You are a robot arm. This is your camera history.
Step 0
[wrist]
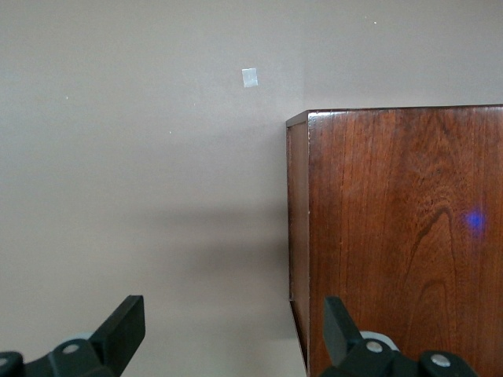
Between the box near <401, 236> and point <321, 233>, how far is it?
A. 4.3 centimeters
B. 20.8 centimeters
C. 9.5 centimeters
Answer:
C.
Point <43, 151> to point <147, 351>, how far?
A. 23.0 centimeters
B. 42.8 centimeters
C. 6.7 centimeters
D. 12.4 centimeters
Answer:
B.
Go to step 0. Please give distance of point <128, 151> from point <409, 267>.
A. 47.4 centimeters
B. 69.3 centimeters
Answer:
A.
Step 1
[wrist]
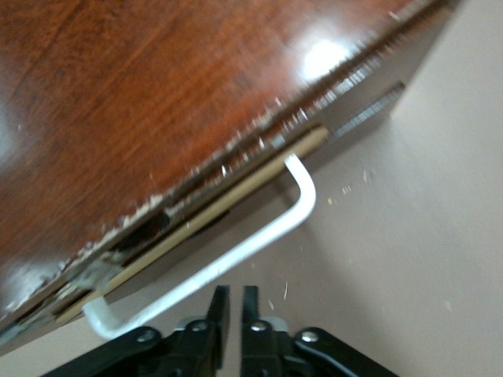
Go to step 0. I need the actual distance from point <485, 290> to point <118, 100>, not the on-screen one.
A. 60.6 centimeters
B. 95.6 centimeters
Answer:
A.
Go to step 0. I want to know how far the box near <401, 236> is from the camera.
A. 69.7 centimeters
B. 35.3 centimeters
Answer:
B.
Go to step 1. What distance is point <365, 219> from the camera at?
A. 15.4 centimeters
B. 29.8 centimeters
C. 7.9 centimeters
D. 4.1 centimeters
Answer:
B.
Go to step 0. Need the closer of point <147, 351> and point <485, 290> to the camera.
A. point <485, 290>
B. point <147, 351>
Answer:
A.
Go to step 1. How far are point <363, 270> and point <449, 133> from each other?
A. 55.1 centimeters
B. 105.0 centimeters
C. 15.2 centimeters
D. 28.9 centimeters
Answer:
C.
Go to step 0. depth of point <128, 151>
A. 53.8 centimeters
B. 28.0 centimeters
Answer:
A.
